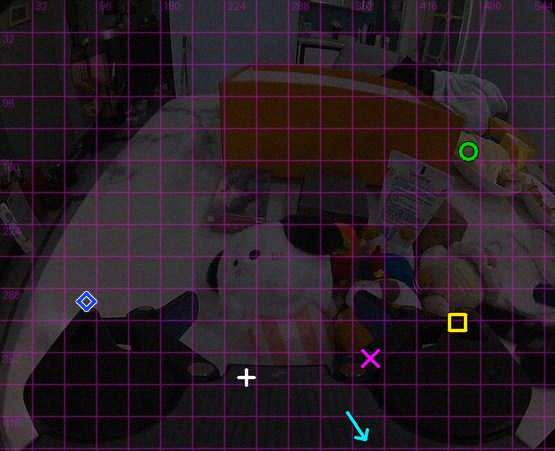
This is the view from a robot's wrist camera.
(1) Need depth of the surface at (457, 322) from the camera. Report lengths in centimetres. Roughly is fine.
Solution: 7 centimeters
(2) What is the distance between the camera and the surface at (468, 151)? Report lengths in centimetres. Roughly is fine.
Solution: 21 centimeters
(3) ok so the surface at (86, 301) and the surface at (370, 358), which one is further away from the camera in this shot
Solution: The surface at (86, 301)
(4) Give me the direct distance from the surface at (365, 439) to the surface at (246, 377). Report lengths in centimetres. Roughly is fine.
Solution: 3 centimeters
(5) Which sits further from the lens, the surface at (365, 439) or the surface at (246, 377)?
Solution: The surface at (246, 377)
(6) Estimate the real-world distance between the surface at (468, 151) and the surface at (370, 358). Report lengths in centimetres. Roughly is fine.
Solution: 25 centimeters
